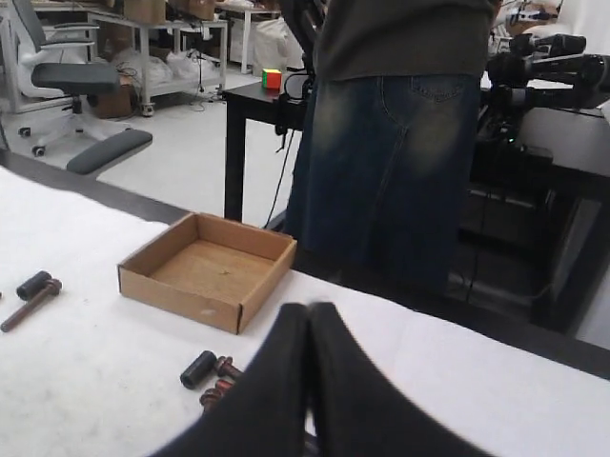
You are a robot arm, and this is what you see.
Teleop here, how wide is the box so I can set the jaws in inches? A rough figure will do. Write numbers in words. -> Six inches.
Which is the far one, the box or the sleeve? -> The box.
